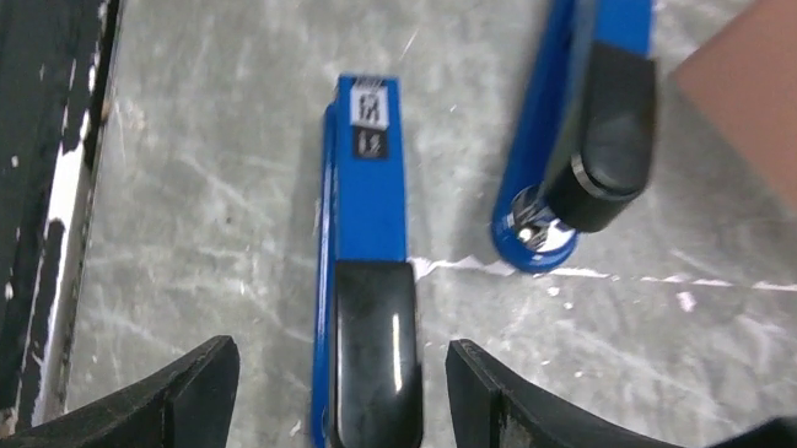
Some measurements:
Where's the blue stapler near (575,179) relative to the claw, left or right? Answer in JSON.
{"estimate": "right"}

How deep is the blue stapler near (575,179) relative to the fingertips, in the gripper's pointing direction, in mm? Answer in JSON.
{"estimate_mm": 54}

